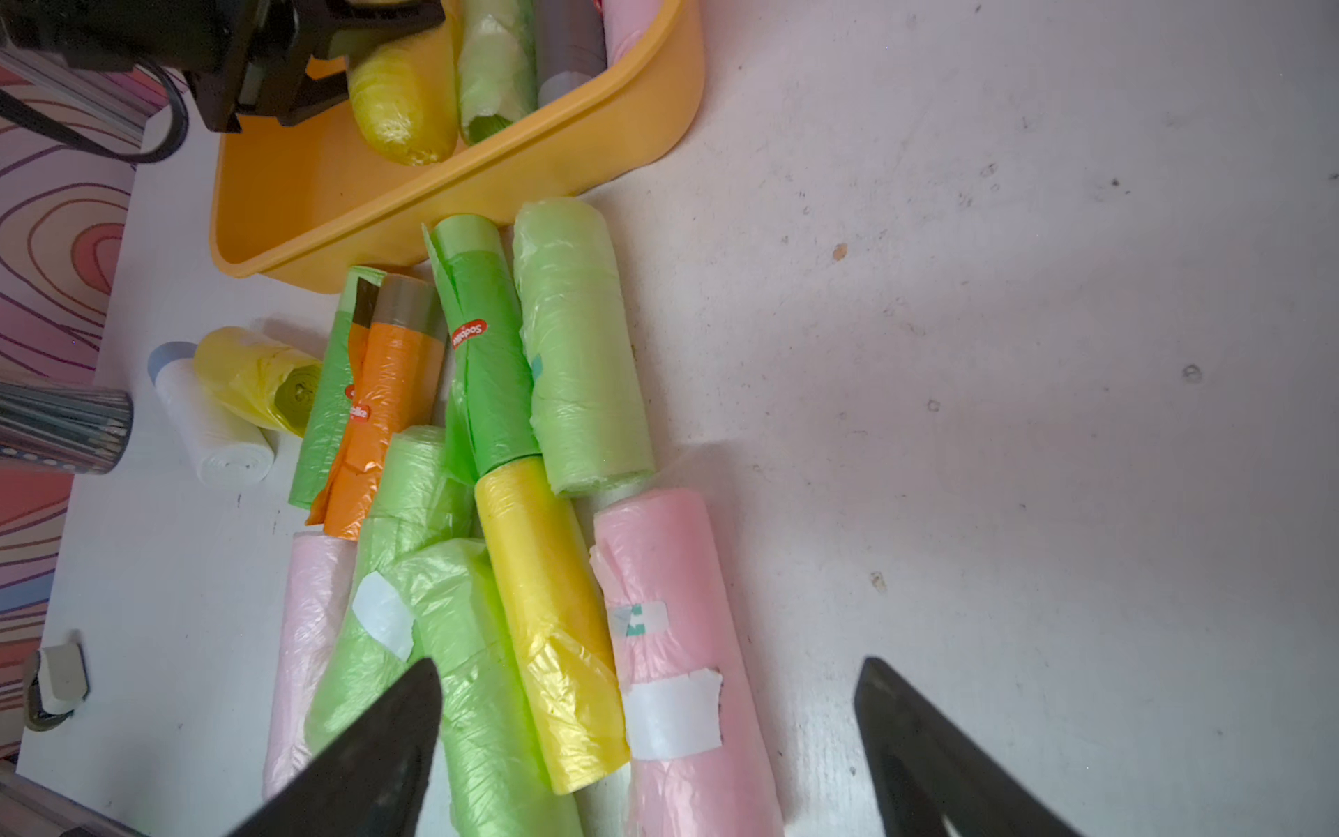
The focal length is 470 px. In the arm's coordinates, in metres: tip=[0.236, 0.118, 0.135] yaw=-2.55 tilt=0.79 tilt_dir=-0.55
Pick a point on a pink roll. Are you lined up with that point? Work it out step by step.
Pink roll: pixel (674, 616)
Where the gripper would land, going straight down: (761, 608)
Gap right in the picture ≈ -0.025 m
Gap up in the picture ≈ 0.001 m
Picture right, in the arm's axes = (cos(yaw), sin(yaw)) = (cos(-2.55), sin(-2.55)) = (-0.830, -0.558)
Picture up, in the arm's axes = (-sin(yaw), cos(yaw)) = (0.558, -0.830)
Move = gap right * picture right + gap up * picture up = -0.025 * (-0.830, -0.558) + 0.001 * (0.558, -0.830) = (0.021, 0.013) m
New position = tip + move = (0.236, 0.118) + (0.021, 0.013) = (0.257, 0.131) m
Distance to move = sqrt(0.021^2 + 0.013^2) = 0.025 m
Lined up (within 0.02 m)? 0.025 >= 0.02, so no
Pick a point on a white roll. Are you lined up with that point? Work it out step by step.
White roll: pixel (210, 427)
Where the gripper would land, going straight down: (761, 608)
Gap right in the picture ≈ -0.393 m
Gap up in the picture ≈ 0.102 m
Picture right, in the arm's axes = (cos(yaw), sin(yaw)) = (cos(-2.55), sin(-2.55)) = (-0.830, -0.558)
Picture up, in the arm's axes = (-sin(yaw), cos(yaw)) = (0.558, -0.830)
Move = gap right * picture right + gap up * picture up = -0.393 * (-0.830, -0.558) + 0.102 * (0.558, -0.830) = (0.383, 0.135) m
New position = tip + move = (0.236, 0.118) + (0.383, 0.135) = (0.619, 0.253) m
Distance to move = sqrt(0.383^2 + 0.135^2) = 0.406 m
Lined up (within 0.02 m)? 0.406 >= 0.02, so no
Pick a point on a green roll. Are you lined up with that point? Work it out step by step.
Green roll: pixel (492, 72)
Where the gripper would land, going straight down: (761, 608)
Gap right in the picture ≈ -0.120 m
Gap up in the picture ≈ 0.260 m
Picture right, in the arm's axes = (cos(yaw), sin(yaw)) = (cos(-2.55), sin(-2.55)) = (-0.830, -0.558)
Picture up, in the arm's axes = (-sin(yaw), cos(yaw)) = (0.558, -0.830)
Move = gap right * picture right + gap up * picture up = -0.120 * (-0.830, -0.558) + 0.260 * (0.558, -0.830) = (0.245, -0.149) m
New position = tip + move = (0.236, 0.118) + (0.245, -0.149) = (0.481, -0.031) m
Distance to move = sqrt(0.245^2 + (-0.149)^2) = 0.287 m
Lined up (within 0.02 m)? 0.287 >= 0.02, so no
